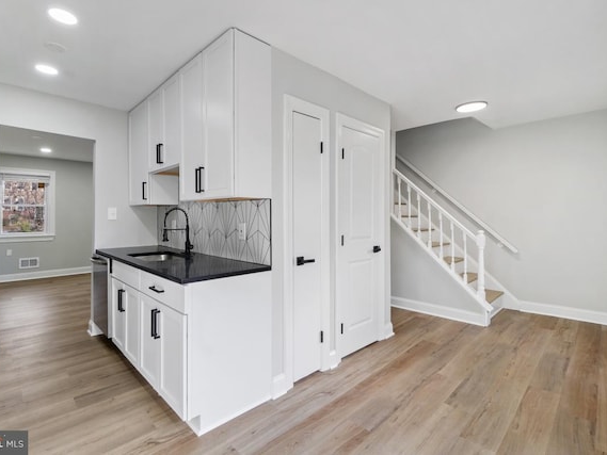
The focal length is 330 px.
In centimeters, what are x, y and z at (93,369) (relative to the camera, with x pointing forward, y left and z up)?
(253, 166, -112)

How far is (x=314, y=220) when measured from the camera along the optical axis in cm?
246

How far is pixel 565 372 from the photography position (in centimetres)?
261

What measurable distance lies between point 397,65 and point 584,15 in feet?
3.52

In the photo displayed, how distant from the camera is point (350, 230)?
282 centimetres

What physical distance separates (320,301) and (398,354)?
995 millimetres

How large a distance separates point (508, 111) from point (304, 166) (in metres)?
2.72

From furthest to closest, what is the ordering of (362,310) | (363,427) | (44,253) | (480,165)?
(44,253) > (480,165) > (362,310) > (363,427)

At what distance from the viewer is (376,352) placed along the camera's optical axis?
2946 mm

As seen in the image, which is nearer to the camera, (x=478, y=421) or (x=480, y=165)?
(x=478, y=421)

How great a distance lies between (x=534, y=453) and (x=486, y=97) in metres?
2.92

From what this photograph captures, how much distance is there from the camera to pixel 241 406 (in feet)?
6.55

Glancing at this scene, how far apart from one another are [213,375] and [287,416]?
52cm

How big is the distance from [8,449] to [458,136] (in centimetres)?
538

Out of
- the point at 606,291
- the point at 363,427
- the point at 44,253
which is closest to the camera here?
the point at 363,427

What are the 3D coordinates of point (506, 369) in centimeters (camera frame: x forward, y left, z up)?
(266, -162, -114)

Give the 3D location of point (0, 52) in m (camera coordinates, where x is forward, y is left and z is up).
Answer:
(2.24, 2.13, 1.23)

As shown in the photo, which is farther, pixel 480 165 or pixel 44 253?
pixel 44 253

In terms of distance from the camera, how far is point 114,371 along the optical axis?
2.50 metres

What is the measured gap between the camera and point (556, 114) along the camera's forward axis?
12.6 ft

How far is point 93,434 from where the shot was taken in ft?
5.85

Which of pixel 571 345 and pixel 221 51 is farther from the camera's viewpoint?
pixel 571 345

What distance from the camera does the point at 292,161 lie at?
7.57 feet
